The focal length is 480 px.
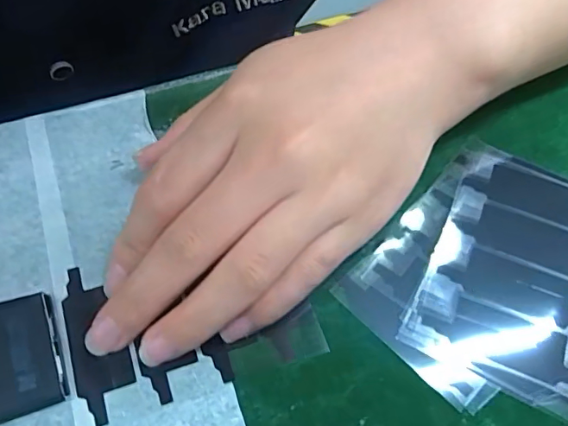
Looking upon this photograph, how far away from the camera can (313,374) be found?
6.12 inches

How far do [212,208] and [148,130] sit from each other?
76mm

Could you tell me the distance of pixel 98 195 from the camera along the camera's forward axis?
0.625 ft

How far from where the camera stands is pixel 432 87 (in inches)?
6.73

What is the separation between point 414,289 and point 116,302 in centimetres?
10.2

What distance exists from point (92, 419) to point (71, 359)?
0.86 inches

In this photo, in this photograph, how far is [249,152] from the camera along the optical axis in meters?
0.152

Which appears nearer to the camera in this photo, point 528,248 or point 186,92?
point 528,248

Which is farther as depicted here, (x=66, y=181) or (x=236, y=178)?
(x=66, y=181)

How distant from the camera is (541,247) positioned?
0.593 ft

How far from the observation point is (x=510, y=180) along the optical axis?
0.197 meters

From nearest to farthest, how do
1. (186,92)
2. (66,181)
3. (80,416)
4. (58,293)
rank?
(80,416) < (58,293) < (66,181) < (186,92)

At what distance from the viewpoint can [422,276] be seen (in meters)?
0.174

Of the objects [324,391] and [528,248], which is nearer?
[324,391]

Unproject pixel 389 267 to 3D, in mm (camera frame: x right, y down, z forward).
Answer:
(39, 20, 177)

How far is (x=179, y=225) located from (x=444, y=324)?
0.095 meters

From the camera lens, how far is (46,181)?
193mm

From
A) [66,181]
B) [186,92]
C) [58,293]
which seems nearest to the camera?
[58,293]

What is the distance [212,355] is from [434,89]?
4.64 inches

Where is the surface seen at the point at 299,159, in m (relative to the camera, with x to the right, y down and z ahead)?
(0.005, -0.016, 0.151)

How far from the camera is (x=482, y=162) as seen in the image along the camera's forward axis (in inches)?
7.90

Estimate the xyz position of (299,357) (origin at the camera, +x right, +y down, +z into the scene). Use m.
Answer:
(0.005, 0.049, 0.159)

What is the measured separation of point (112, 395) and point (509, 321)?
0.136m
